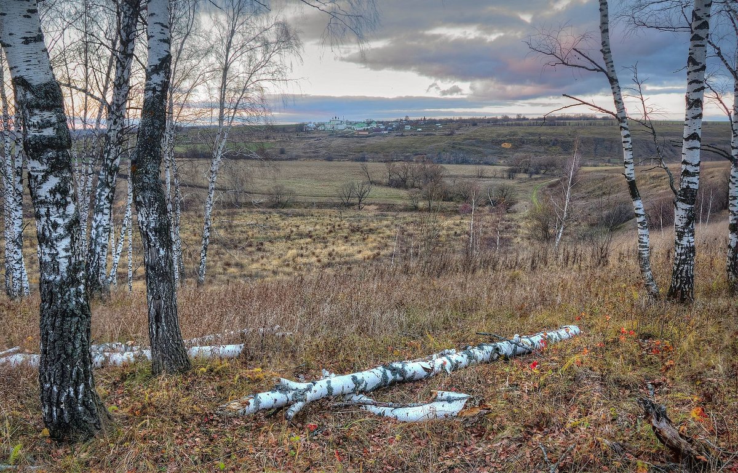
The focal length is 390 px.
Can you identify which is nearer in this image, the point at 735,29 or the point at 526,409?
the point at 526,409

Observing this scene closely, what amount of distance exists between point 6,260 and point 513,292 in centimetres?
1264

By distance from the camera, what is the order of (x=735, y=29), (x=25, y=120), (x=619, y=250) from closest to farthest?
(x=25, y=120), (x=735, y=29), (x=619, y=250)

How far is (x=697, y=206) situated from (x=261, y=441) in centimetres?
3302

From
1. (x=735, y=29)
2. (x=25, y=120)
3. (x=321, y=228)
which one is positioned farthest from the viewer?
(x=321, y=228)

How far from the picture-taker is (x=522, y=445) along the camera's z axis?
328cm

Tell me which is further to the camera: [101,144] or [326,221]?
[326,221]

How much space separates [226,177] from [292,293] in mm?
9812

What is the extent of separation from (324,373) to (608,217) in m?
33.1

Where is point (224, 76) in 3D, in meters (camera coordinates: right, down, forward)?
(-5.44, -6.01, 14.62)

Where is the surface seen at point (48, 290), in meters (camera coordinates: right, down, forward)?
(-2.60, 0.44, 3.16)

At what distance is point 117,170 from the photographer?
8.41m

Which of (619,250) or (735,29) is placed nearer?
(735,29)

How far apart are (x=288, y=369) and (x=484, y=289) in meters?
4.93

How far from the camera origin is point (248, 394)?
4.25 metres

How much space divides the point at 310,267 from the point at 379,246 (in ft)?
24.9

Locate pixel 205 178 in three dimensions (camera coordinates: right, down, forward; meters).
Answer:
(-6.80, -2.41, 16.19)

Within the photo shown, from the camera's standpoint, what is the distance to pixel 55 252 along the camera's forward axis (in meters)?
3.14

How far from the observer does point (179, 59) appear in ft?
41.0

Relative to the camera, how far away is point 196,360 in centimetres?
491

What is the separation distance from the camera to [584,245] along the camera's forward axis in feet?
55.1

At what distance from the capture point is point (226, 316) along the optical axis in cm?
654

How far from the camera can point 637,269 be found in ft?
30.8
